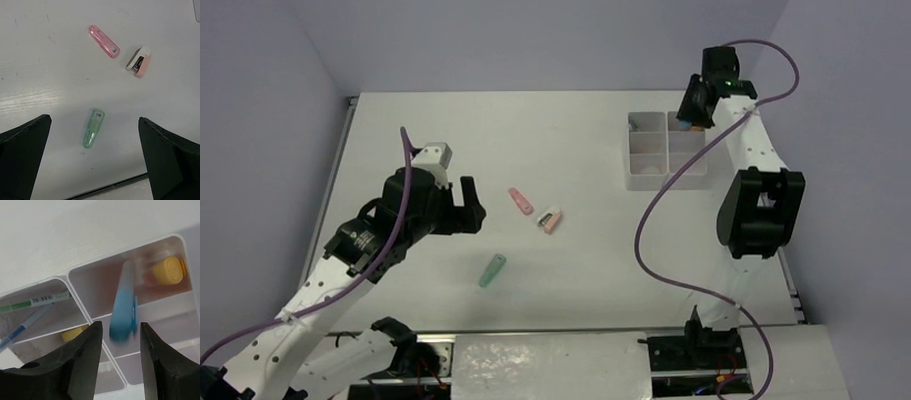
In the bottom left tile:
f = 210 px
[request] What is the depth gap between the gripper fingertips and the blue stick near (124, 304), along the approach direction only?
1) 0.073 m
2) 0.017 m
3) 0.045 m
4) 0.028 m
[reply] 2)
